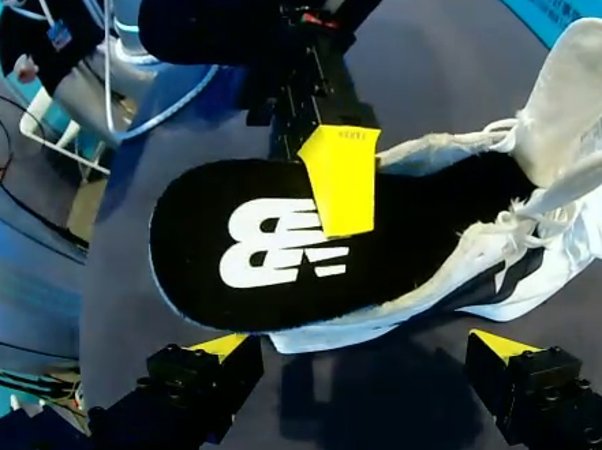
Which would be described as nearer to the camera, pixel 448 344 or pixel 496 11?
pixel 448 344

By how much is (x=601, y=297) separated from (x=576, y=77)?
0.19 metres

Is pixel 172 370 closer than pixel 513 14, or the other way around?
pixel 172 370

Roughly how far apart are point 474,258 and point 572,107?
0.08 meters

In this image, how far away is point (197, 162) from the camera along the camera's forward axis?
0.29 m

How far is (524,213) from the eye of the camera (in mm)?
84

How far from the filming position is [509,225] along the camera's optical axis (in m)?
0.08

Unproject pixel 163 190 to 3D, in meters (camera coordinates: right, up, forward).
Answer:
(-0.153, 0.037, 0.289)

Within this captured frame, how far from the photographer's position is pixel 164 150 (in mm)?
318

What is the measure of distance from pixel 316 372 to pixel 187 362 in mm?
122

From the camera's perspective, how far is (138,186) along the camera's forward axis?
307 mm

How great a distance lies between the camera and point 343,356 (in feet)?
0.58

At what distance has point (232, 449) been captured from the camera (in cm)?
16.9

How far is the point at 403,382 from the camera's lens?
0.523 ft

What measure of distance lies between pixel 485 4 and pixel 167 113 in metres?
0.54

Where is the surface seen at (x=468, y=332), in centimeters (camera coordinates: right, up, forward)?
(10.9, -7.3, 15.8)

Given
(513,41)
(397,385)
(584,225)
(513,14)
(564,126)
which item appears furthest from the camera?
(513,14)

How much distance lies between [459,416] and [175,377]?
0.17 m

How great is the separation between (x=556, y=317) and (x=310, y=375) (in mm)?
185

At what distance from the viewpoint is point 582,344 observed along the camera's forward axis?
0.12 metres

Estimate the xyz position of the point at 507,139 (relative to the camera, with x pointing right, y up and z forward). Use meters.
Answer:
(0.089, 0.040, 0.099)

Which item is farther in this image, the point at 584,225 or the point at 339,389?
the point at 339,389

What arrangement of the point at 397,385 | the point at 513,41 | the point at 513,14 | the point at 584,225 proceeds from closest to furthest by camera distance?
the point at 584,225, the point at 397,385, the point at 513,41, the point at 513,14
